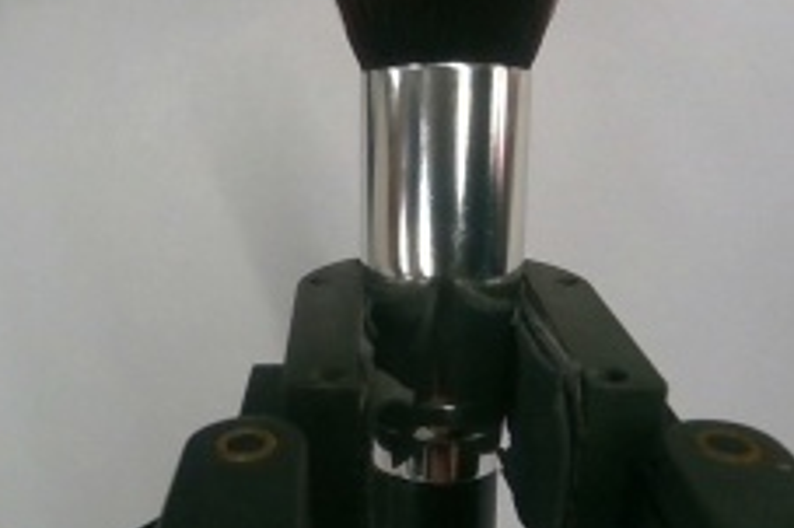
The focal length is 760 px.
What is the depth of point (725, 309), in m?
0.198
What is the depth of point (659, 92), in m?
0.226
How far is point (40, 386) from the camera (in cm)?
22.3
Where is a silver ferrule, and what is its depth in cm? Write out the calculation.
Location: (442, 110)
Edge pixels: (445, 64), (445, 277)
Size in the image = 277 - 64 = 213 px
Real size ≈ 2.3 cm
Depth = focal length * real size / size in the image = 760 * 2.3 / 213 = 8.2 cm
